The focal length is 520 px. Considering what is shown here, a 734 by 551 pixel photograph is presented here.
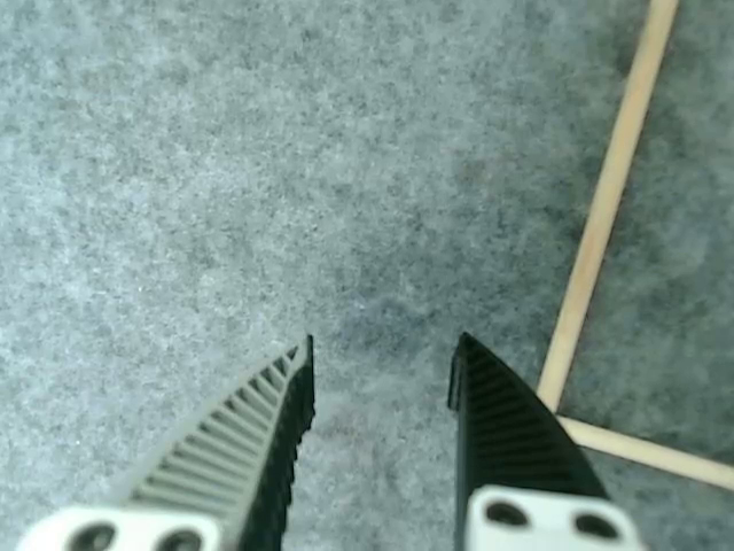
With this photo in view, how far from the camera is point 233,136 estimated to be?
4.66 inches

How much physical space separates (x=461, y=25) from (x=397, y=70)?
0.052ft

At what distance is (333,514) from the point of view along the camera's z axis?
0.133m

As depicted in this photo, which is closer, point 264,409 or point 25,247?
point 264,409

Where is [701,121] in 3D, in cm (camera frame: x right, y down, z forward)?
(7.2, -3.1, 10.8)

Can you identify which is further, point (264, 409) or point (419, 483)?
point (419, 483)

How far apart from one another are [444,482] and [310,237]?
68 mm

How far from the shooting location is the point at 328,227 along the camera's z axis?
120 mm

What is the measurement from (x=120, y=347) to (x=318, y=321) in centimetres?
5.1

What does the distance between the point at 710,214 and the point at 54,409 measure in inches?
6.43

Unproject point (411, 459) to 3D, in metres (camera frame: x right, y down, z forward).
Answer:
(0.014, 0.046, 0.128)

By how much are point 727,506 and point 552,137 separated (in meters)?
0.096

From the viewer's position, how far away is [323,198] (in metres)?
0.119

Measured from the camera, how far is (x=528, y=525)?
73 mm

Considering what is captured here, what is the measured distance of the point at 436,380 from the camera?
0.124 m

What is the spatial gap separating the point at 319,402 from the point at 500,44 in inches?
3.56

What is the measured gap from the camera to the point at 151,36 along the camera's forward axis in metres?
0.117

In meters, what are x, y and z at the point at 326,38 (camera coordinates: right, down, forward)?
(-0.006, -0.050, 0.113)

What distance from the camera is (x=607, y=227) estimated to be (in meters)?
0.113

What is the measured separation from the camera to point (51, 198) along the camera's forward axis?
0.414 feet
